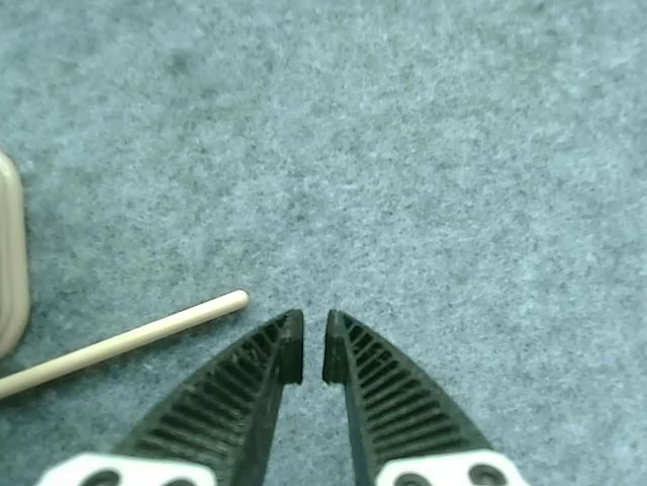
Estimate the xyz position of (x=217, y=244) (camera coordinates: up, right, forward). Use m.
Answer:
(-0.003, -0.049, 0.220)

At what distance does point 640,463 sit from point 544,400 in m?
0.05

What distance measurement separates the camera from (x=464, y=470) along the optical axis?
0.07 meters

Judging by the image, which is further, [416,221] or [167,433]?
[416,221]

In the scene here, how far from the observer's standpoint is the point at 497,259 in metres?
0.22

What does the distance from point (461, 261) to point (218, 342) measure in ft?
0.40

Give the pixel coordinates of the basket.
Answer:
[8, 254]

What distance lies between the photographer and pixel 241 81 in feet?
0.76

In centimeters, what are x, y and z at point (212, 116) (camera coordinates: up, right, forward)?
(6.0, -5.3, 22.8)

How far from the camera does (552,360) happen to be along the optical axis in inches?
8.54

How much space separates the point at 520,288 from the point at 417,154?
0.08m

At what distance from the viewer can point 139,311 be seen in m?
0.22

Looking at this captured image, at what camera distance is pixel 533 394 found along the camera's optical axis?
21.4 cm

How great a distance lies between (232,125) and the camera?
22.8 cm

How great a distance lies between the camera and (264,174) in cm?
22.5

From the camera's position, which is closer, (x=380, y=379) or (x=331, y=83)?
(x=380, y=379)

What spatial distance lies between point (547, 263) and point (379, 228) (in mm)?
83

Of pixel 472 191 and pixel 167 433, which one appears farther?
pixel 472 191
